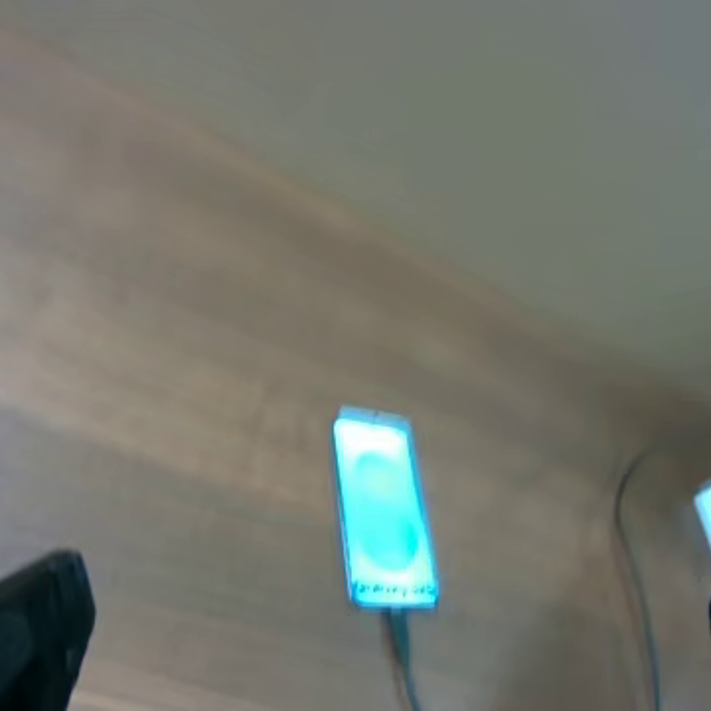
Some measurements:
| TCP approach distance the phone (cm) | 28.3 |
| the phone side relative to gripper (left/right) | left |
